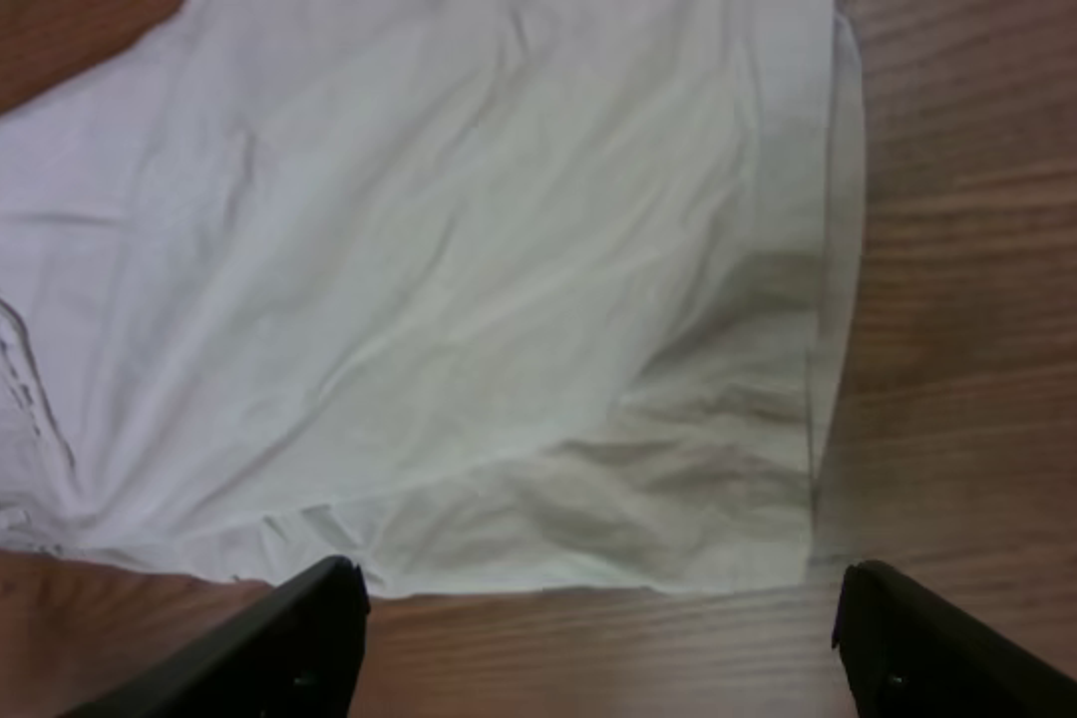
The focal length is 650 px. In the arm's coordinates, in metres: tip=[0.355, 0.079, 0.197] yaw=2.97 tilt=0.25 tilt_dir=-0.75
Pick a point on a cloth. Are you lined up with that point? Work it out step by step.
Cloth: at (413, 250)
Where the gripper would land: (701, 307)
Error right in the picture ≈ -0.139 m
Error up in the picture ≈ 0.021 m
Picture right, in the arm's axes = (cos(yaw), sin(yaw)) = (cos(2.97), sin(2.97)) = (-0.985, 0.171)
Picture up, in the arm's axes = (-sin(yaw), cos(yaw)) = (-0.171, -0.985)
Move = error right × picture right + error up × picture up = -0.139 × (-0.985, 0.171) + 0.021 × (-0.171, -0.985) = (0.133, -0.044) m
Goal = tip + move = (0.355, 0.079) + (0.133, -0.044) = (0.488, 0.035) m
Length of the move = √(0.133² + (-0.044)²) = 0.140 m
Lined up (within 0.02 m)? 0.140 ≥ 0.02, so no
